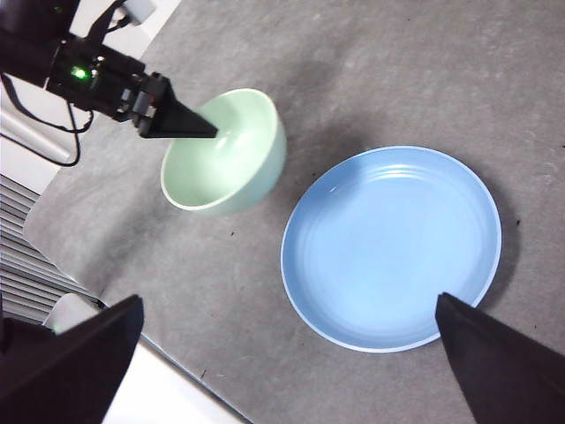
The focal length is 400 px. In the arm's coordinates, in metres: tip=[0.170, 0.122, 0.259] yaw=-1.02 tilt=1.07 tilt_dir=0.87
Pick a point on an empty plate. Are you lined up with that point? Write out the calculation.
Empty plate: at (393, 248)
Where the gripper would land if lowered straight down: (451, 415)
Gap right in the image: about -0.019 m
Gap up in the image: about 0.137 m
Image right, in the arm's axes = (cos(yaw), sin(yaw)) = (cos(-1.02), sin(-1.02)) = (0.523, -0.852)
Image up, in the arm's axes = (-sin(yaw), cos(yaw)) = (0.852, 0.523)
Move = gap right * image right + gap up * image up = -0.019 * (0.523, -0.852) + 0.137 * (0.852, 0.523) = (0.107, 0.088) m
Goal = tip + move = (0.170, 0.122) + (0.107, 0.088) = (0.277, 0.210) m
Length of the move = sqrt(0.107^2 + 0.088^2) = 0.139 m
Lined up (within 0.02 m)? 0.139 >= 0.02, so no
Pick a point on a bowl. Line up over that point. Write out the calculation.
Bowl: at (225, 155)
Where the gripper would land if lowered straight down: (451, 415)
Gap right in the image: about -0.164 m
Gap up in the image: about 0.256 m
Image right, in the arm's axes = (cos(yaw), sin(yaw)) = (cos(-1.02), sin(-1.02)) = (0.523, -0.852)
Image up, in the arm's axes = (-sin(yaw), cos(yaw)) = (0.852, 0.523)
Move = gap right * image right + gap up * image up = -0.164 * (0.523, -0.852) + 0.256 * (0.852, 0.523) = (0.132, 0.274) m
Goal = tip + move = (0.170, 0.122) + (0.132, 0.274) = (0.302, 0.396) m
Length of the move = sqrt(0.132^2 + 0.274^2) = 0.304 m
Lined up before moving (within 0.02 m)? 0.304 >= 0.02, so no
